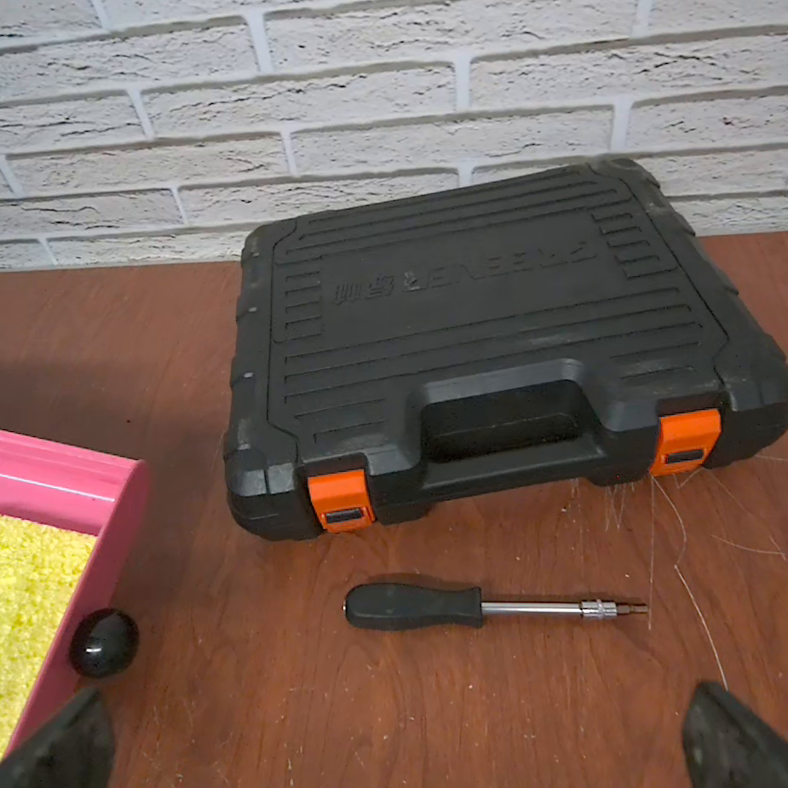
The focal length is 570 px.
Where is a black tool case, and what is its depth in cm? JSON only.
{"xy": [494, 336], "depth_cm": 39.8}
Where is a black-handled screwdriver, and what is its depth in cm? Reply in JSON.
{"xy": [381, 606], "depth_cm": 35.4}
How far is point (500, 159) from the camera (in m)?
0.538
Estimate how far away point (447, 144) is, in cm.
53.4
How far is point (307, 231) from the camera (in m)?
0.504
